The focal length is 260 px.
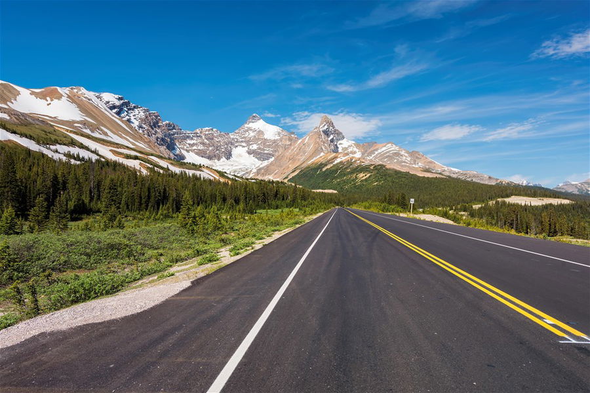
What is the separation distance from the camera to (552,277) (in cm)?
767

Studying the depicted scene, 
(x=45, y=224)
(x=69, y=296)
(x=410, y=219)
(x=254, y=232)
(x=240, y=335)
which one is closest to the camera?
(x=240, y=335)

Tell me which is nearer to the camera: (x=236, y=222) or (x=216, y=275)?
(x=216, y=275)

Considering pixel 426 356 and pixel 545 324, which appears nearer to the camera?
pixel 426 356

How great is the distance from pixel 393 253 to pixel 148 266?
12.8m

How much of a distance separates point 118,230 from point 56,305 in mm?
39018

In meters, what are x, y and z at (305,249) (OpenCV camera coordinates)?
(0.54, 2.81, 13.89)

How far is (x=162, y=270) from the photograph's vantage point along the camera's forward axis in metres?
12.2

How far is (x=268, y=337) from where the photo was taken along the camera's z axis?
14.1ft

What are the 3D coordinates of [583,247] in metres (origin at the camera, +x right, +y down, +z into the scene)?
(15.26, 2.72, 13.77)

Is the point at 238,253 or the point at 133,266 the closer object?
the point at 238,253

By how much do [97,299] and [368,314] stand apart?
7.39 meters

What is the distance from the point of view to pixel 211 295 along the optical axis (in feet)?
21.9

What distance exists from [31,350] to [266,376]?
151 inches

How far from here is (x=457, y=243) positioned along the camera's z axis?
14523 mm

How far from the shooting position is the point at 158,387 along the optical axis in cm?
312

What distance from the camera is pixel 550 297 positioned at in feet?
19.6

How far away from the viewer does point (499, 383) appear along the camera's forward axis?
10.1ft

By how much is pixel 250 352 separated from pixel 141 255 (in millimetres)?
19763

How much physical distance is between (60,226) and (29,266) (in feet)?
121

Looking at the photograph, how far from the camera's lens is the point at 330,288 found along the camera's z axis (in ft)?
22.9

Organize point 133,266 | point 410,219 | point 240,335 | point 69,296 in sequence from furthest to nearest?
1. point 410,219
2. point 133,266
3. point 69,296
4. point 240,335

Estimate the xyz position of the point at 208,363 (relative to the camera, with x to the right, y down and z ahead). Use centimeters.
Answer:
(-119, 230, 358)
